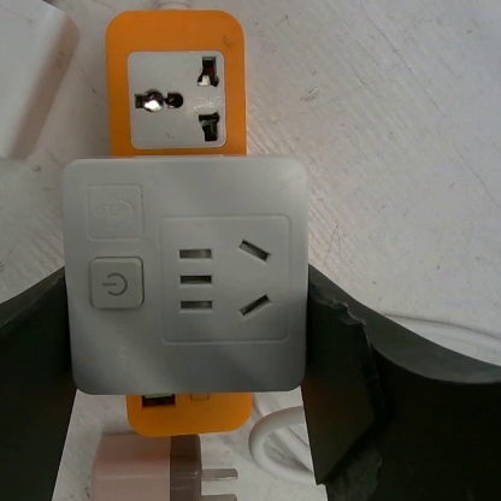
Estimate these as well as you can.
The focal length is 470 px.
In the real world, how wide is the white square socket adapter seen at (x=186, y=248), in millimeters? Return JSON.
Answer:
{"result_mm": 57}
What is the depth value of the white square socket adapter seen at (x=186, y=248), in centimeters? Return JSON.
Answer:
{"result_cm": 11.3}
